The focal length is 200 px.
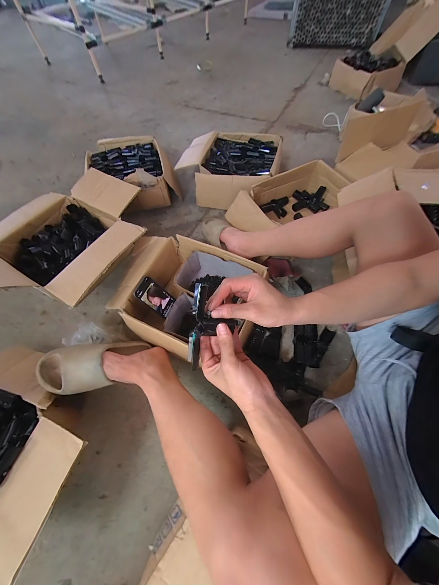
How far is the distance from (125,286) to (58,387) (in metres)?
0.283

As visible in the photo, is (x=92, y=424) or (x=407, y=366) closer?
(x=407, y=366)

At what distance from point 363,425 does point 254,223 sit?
0.615m

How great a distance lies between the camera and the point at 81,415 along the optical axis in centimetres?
53.2

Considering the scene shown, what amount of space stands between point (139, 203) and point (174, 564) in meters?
1.001

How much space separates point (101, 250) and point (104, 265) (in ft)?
0.234

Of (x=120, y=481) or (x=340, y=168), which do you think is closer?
(x=120, y=481)

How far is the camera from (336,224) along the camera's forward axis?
0.498m

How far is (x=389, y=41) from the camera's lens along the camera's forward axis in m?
1.303

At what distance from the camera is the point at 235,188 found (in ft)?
2.714

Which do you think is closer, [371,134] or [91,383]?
[91,383]

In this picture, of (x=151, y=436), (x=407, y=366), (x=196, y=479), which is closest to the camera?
(x=196, y=479)

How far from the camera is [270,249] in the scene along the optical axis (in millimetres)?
622

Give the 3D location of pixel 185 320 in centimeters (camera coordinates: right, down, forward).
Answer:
(-10.7, 8.8, 64.0)

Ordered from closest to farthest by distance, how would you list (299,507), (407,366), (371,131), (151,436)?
1. (299,507)
2. (407,366)
3. (151,436)
4. (371,131)

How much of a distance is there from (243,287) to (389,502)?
37.7 cm

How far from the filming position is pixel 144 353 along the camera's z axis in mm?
520

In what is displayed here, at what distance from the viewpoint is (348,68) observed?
4.063 feet

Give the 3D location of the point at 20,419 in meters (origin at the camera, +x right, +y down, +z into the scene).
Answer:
(-0.415, 0.263, 0.425)

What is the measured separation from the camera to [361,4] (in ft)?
4.713

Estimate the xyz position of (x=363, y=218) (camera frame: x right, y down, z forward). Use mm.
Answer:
(314, -161, 446)

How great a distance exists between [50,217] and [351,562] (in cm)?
110.8

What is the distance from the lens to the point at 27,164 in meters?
1.169
